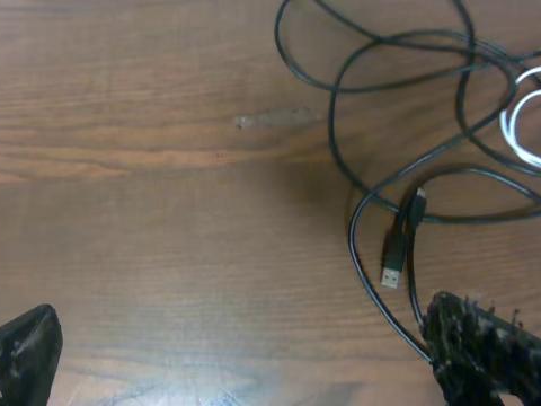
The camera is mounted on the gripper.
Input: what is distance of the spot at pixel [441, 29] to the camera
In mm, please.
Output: 366 mm
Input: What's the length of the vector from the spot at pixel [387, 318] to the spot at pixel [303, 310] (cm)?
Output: 6.4 cm
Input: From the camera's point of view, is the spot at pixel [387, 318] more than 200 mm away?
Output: Yes
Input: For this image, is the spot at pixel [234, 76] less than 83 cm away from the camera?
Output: Yes
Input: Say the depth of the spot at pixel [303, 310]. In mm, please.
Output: 298 mm
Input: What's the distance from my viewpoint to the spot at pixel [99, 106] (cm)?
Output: 34.8 cm
